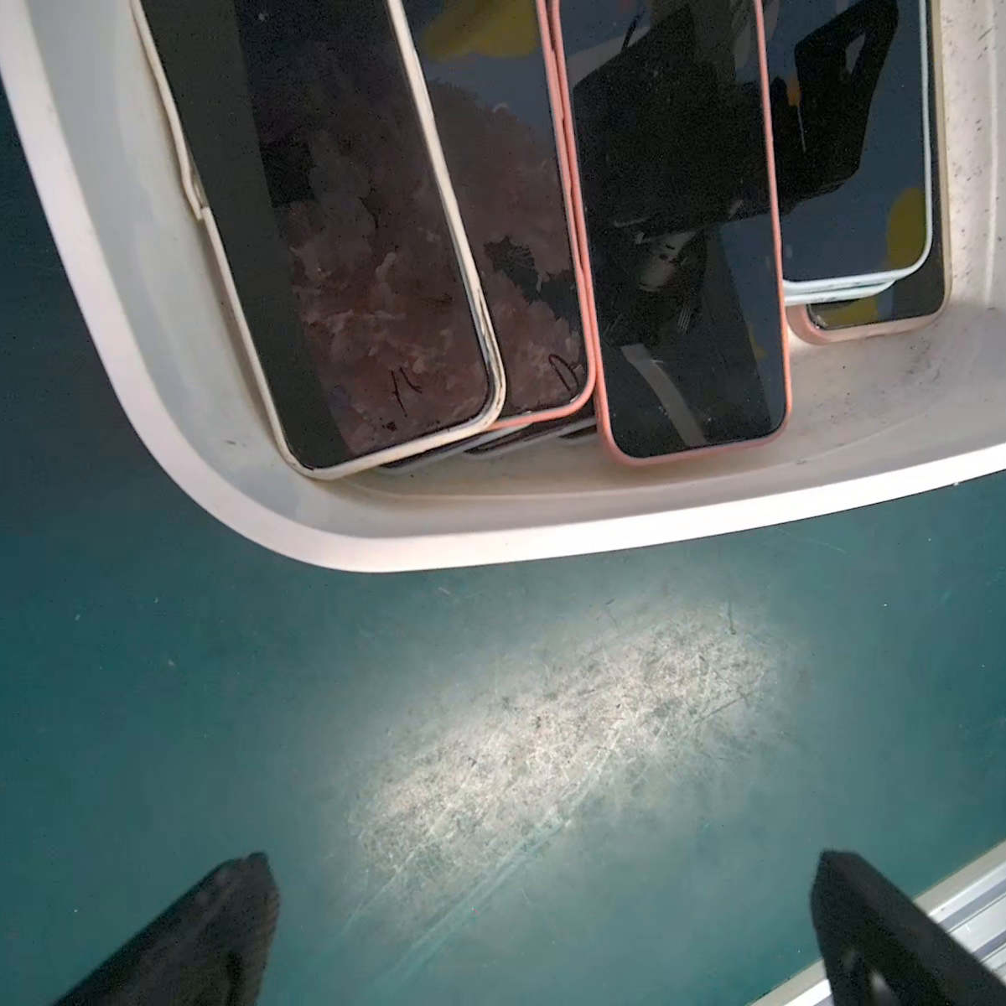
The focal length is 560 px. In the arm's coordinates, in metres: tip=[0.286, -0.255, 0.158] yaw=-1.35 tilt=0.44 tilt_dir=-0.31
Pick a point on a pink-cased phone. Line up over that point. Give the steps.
Pink-cased phone: at (558, 95)
Where the gripper would land: (465, 638)
Offset right in the image ≈ 0.026 m
Offset up in the image ≈ 0.170 m
Image right, in the arm's axes = (cos(yaw), sin(yaw)) = (cos(-1.35), sin(-1.35)) = (0.219, -0.976)
Image up, in the arm's axes = (-sin(yaw), cos(yaw)) = (0.976, 0.219)
Move = offset right × image right + offset up × image up = 0.026 × (0.219, -0.976) + 0.170 × (0.976, 0.219) = (0.172, 0.012) m
Target = tip + move = (0.286, -0.255) + (0.172, 0.012) = (0.458, -0.243) m
Length of the move = √(0.172² + 0.012²) = 0.172 m
Already lined up (within 0.02 m)? 0.172 ≥ 0.02, so no
